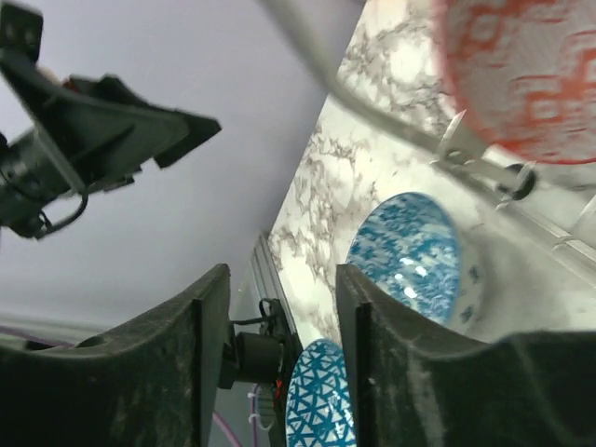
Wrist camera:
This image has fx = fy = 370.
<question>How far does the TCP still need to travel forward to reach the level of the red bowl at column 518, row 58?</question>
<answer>9.4 cm</answer>
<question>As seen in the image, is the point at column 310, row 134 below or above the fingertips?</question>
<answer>above</answer>
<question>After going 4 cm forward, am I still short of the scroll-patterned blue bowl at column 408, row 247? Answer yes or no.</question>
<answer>yes</answer>
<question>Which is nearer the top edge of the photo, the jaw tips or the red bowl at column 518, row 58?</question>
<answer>the red bowl at column 518, row 58</answer>
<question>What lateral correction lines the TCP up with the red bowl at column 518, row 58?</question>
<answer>right by 11.6 cm</answer>
